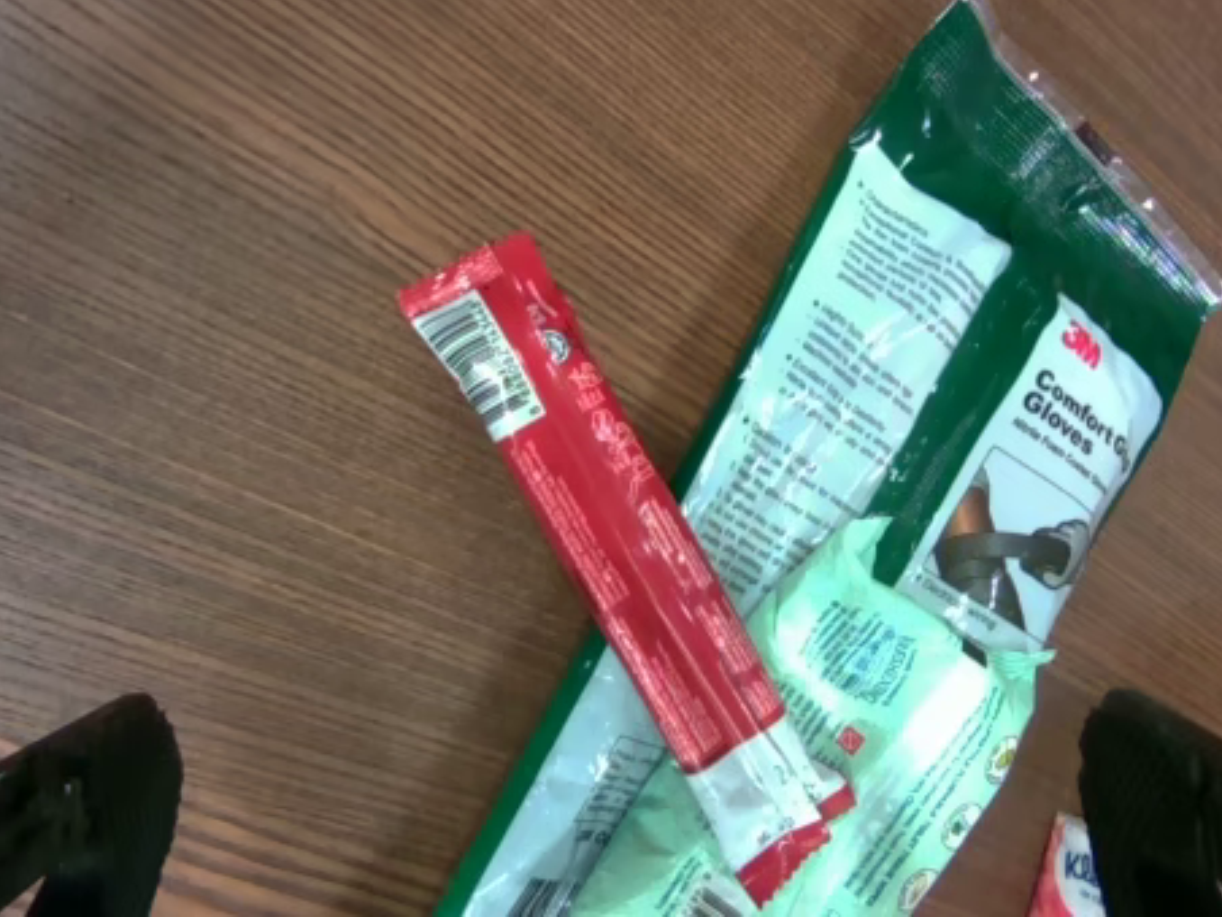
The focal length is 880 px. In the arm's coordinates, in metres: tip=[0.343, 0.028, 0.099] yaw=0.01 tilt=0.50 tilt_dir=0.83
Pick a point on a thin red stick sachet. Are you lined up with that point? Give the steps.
Thin red stick sachet: at (606, 566)
Where the gripper would land: (455, 532)
Offset right in the picture: about 0.029 m
Offset up in the picture: about -0.004 m
Picture right, in the arm's axes = (cos(yaw), sin(yaw)) = (cos(0.01), sin(0.01)) = (1.000, 0.010)
Picture up, in the arm's axes = (-sin(yaw), cos(yaw)) = (-0.010, 1.000)
Move = offset right * picture right + offset up * picture up = 0.029 * (1.000, 0.010) + (-0.004) * (-0.010, 1.000) = (0.029, -0.004) m
New position = tip + move = (0.343, 0.028) + (0.029, -0.004) = (0.372, 0.024) m
Length of the move = sqrt(0.029^2 + (-0.004)^2) = 0.029 m
Lined up (within 0.02 m)? 0.029 >= 0.02, so no
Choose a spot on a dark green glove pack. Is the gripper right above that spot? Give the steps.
Dark green glove pack: at (985, 431)
Where the gripper would land: (455, 532)
Offset right in the picture: about 0.138 m
Offset up in the picture: about 0.022 m
Picture right, in the arm's axes = (cos(yaw), sin(yaw)) = (cos(0.01), sin(0.01)) = (1.000, 0.010)
Picture up, in the arm's axes = (-sin(yaw), cos(yaw)) = (-0.010, 1.000)
Move = offset right * picture right + offset up * picture up = 0.138 * (1.000, 0.010) + 0.022 * (-0.010, 1.000) = (0.138, 0.023) m
New position = tip + move = (0.343, 0.028) + (0.138, 0.023) = (0.481, 0.051) m
Length of the move = sqrt(0.138^2 + 0.023^2) = 0.140 m
Lined up (within 0.02 m)? 0.140 >= 0.02, so no
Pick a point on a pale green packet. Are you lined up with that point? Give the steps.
Pale green packet: at (874, 729)
Where the gripper would land: (455, 532)
Offset right in the picture: about 0.091 m
Offset up in the picture: about -0.044 m
Picture right, in the arm's axes = (cos(yaw), sin(yaw)) = (cos(0.01), sin(0.01)) = (1.000, 0.010)
Picture up, in the arm's axes = (-sin(yaw), cos(yaw)) = (-0.010, 1.000)
Move = offset right * picture right + offset up * picture up = 0.091 * (1.000, 0.010) + (-0.044) * (-0.010, 1.000) = (0.091, -0.043) m
New position = tip + move = (0.343, 0.028) + (0.091, -0.043) = (0.434, -0.015) m
Length of the move = sqrt(0.091^2 + (-0.043)^2) = 0.101 m
Lined up (within 0.02 m)? 0.101 >= 0.02, so no
